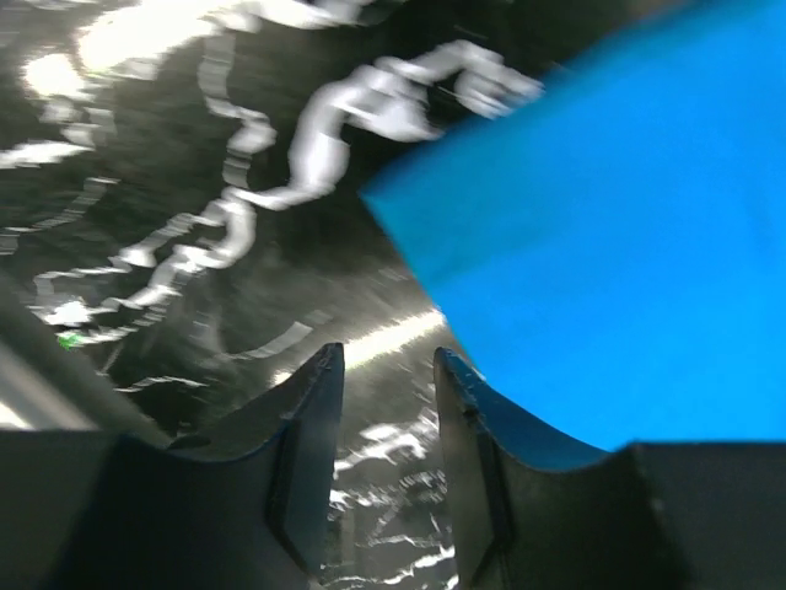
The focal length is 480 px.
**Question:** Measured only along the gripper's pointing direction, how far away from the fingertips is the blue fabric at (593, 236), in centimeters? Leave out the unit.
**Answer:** 5

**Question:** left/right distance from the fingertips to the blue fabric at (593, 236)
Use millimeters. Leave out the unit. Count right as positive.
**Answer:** 75

